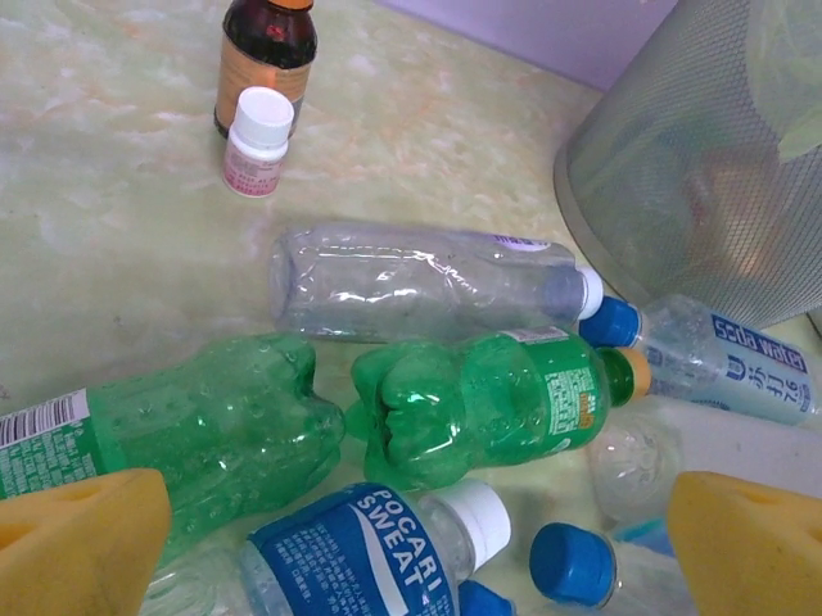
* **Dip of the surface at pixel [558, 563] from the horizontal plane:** 79 degrees
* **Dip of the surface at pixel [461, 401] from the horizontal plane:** 12 degrees
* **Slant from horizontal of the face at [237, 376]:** 11 degrees
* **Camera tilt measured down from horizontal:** 52 degrees
